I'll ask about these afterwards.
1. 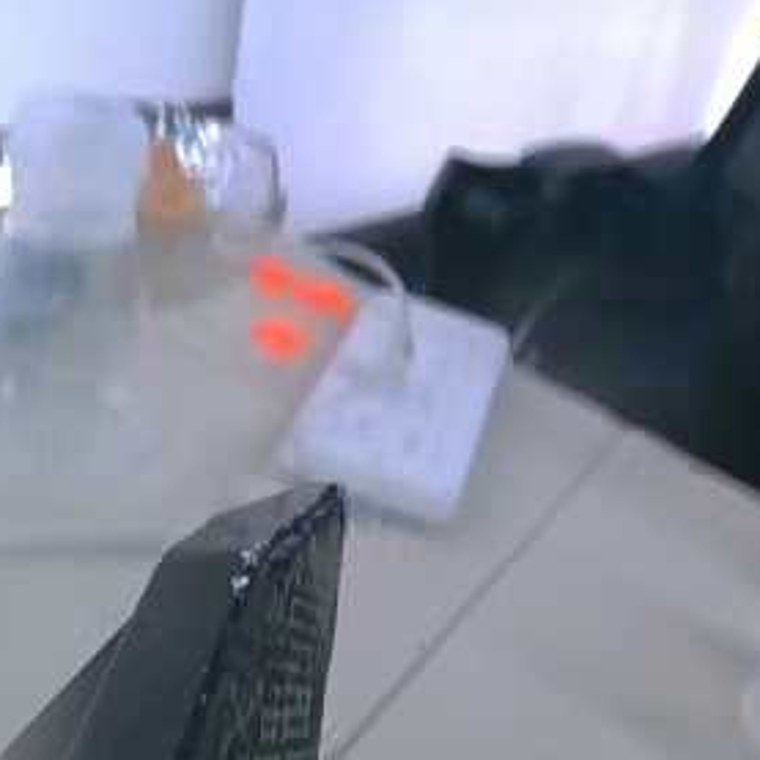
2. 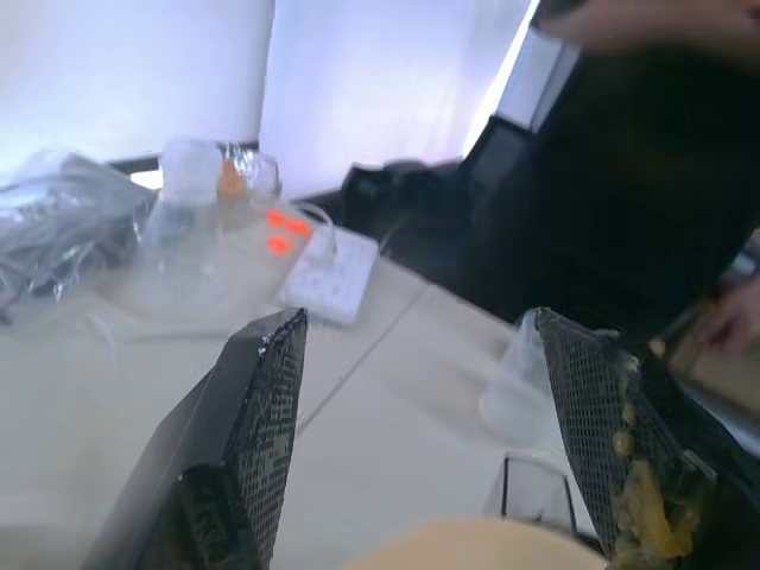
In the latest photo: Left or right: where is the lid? left
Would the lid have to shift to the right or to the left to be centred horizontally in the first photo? right
